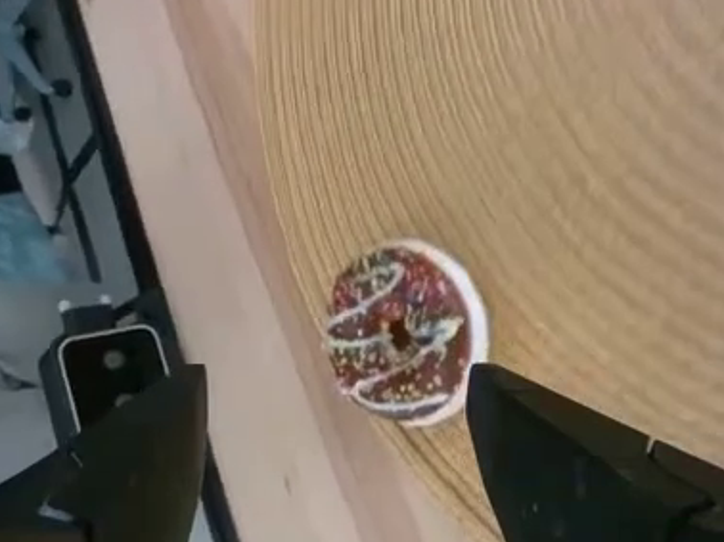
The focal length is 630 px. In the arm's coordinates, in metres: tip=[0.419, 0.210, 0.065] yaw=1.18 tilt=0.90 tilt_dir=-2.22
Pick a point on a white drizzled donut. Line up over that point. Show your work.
White drizzled donut: pixel (407, 315)
Spot straight below the gripper: (546, 341)
Error right in the image: about -0.029 m
Error up in the image: about 0.004 m
Image right, in the arm's axes = (cos(yaw), sin(yaw)) = (cos(1.18), sin(1.18)) = (0.381, 0.925)
Image up, in the arm's axes = (-sin(yaw), cos(yaw)) = (-0.925, 0.381)
Move = error right * image right + error up * image up = -0.029 * (0.381, 0.925) + 0.004 * (-0.925, 0.381) = (-0.015, -0.025) m
New position = tip + move = (0.419, 0.210) + (-0.015, -0.025) = (0.404, 0.185) m
Distance to move = sqrt((-0.015)^2 + (-0.025)^2) = 0.029 m
Lined up already (within 0.02 m)? 0.029 >= 0.02, so no
